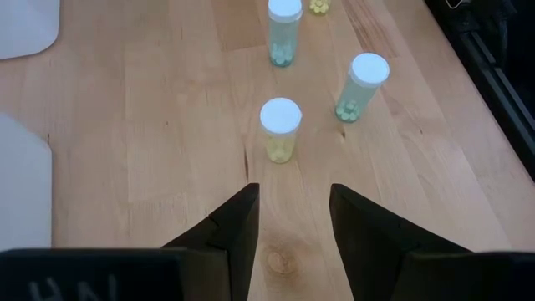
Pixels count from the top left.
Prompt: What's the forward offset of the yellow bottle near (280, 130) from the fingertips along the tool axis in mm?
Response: Roughly 74 mm

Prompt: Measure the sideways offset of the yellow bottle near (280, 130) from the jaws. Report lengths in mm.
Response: 4 mm to the left

